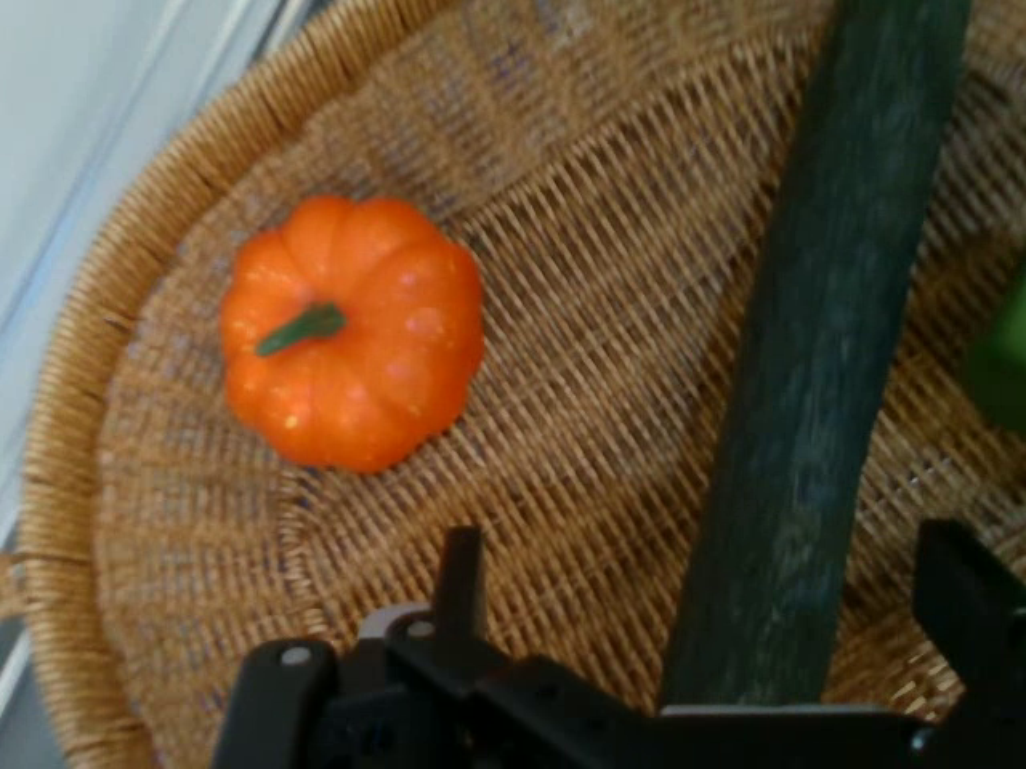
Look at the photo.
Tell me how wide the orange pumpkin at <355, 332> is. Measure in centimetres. The orange pumpkin at <355, 332> is approximately 7.4 centimetres in width.
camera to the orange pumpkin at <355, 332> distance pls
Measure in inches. The z-distance from the camera to the orange pumpkin at <355, 332> is 10.5 inches.
